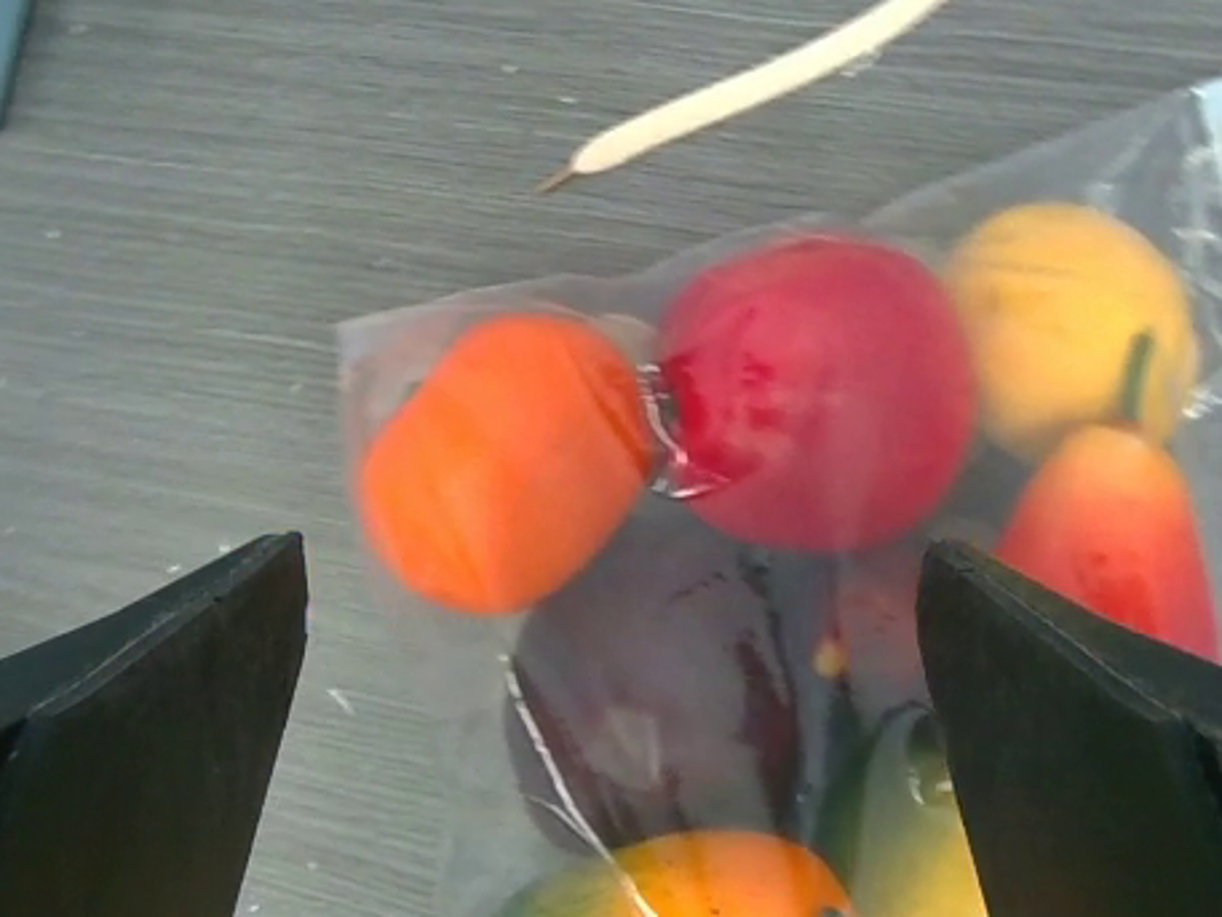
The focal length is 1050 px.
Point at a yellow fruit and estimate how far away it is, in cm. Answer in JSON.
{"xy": [1054, 284], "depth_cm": 23.8}
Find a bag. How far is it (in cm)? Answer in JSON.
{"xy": [621, 453], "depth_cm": 23.8}
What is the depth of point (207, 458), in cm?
33.5
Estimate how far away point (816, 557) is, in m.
0.24
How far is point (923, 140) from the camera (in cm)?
30.6
